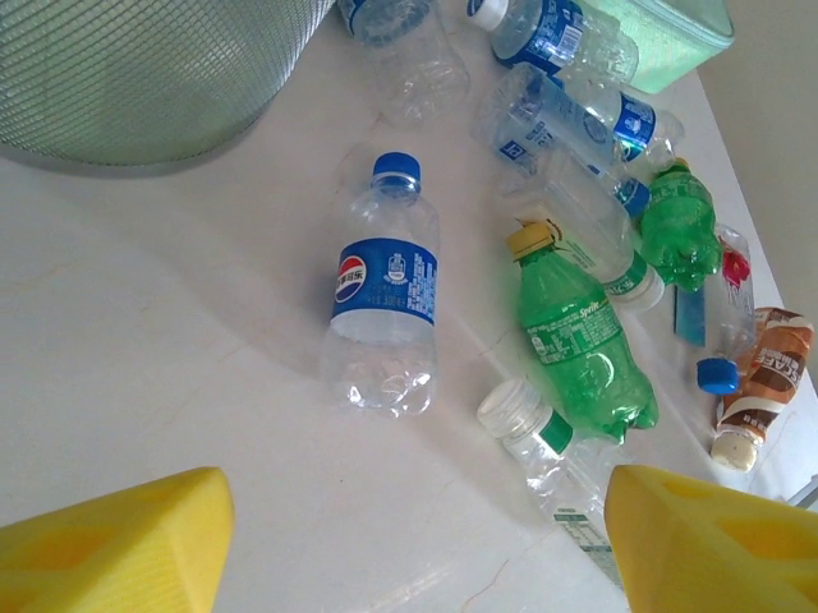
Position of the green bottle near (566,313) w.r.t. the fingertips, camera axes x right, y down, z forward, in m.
(0.101, -0.030, 0.236)
